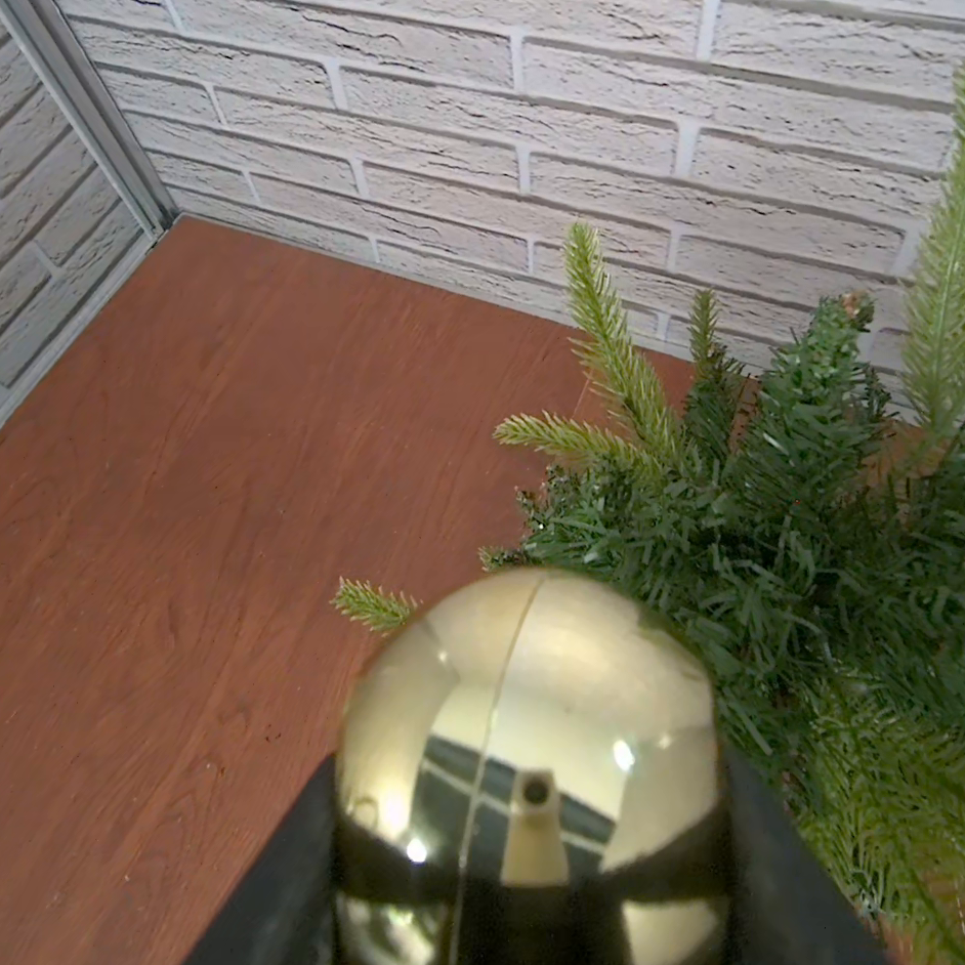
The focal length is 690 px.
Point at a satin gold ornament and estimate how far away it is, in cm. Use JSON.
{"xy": [533, 789], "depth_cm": 7.0}
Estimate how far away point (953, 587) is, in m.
0.161
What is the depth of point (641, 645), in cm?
8.4
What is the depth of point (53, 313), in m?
0.718
